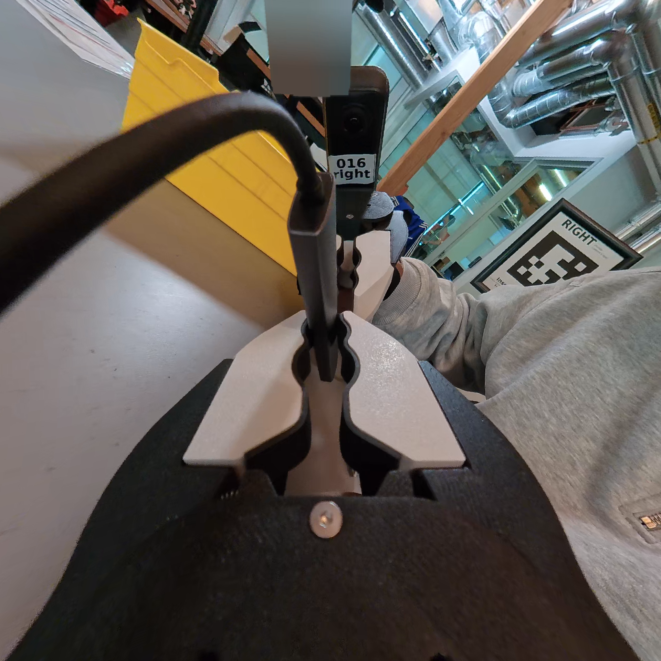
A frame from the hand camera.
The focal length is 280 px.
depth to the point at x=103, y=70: 15.1 inches.
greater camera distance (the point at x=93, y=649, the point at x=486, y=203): The point at x=486, y=203.
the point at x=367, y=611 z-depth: 1.6 inches.
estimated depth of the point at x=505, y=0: 108.8 inches.
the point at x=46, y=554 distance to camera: 3.4 inches.
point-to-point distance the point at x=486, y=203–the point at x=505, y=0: 73.8 inches.
